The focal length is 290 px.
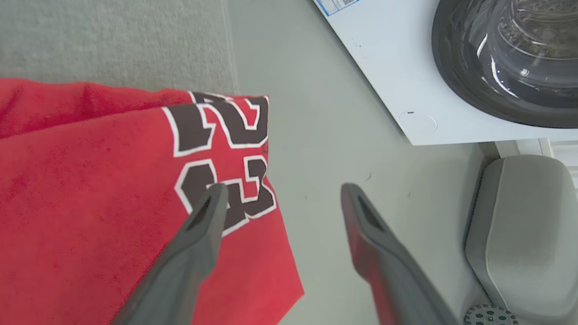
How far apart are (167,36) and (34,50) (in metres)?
0.062

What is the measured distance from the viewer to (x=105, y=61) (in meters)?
0.136

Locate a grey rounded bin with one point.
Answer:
[530,231]

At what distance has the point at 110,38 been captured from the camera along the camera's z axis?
0.139m

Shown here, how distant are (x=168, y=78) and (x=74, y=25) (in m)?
0.046

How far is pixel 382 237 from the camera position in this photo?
0.080 meters

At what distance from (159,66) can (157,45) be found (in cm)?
1.1

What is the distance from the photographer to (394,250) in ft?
0.249

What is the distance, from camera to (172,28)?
0.161 m

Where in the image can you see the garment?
[51,213]

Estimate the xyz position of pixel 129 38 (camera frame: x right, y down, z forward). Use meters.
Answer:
(-0.081, -0.063, 0.145)

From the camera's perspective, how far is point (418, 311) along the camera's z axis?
61 mm

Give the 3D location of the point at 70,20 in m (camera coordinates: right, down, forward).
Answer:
(-0.099, -0.065, 0.128)

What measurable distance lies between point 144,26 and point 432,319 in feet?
0.571

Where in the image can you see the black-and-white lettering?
(245, 132)

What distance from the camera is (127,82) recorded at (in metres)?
0.142

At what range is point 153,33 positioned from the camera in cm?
15.4
